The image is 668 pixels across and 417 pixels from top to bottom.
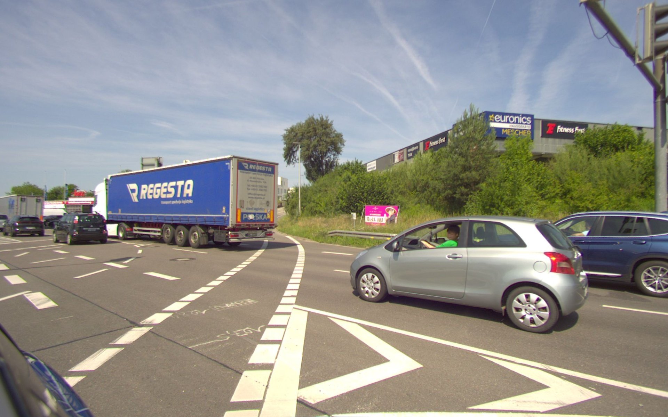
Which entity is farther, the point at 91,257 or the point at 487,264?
the point at 91,257

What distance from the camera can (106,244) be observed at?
18.7 meters

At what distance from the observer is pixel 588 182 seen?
25.2m

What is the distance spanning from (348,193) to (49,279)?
25.3m

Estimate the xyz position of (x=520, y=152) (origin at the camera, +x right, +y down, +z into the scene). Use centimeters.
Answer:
(1653, -466, 2998)

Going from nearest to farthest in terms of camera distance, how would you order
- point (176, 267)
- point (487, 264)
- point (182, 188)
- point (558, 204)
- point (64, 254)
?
point (487, 264)
point (176, 267)
point (64, 254)
point (182, 188)
point (558, 204)

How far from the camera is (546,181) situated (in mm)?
25733

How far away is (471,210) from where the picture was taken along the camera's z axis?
25151 mm

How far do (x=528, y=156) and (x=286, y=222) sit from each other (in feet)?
79.7

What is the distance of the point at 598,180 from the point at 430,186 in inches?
512

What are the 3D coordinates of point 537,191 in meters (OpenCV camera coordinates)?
(15.52, -1.11, 25.77)

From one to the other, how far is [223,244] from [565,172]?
80.8 ft

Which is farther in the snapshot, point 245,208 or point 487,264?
point 245,208

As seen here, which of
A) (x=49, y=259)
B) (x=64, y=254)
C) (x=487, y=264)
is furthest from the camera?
(x=64, y=254)

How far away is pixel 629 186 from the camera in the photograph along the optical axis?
74.7ft

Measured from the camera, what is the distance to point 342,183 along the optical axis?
37.6 meters

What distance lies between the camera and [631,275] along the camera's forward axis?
389cm

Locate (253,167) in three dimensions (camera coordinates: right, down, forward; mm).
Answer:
(-3096, -1577, 14192)

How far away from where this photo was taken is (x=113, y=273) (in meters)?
8.99

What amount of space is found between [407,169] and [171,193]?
2161 cm

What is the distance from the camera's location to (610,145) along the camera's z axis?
25651 mm

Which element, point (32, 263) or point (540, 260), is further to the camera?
point (32, 263)

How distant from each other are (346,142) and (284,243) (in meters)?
38.2
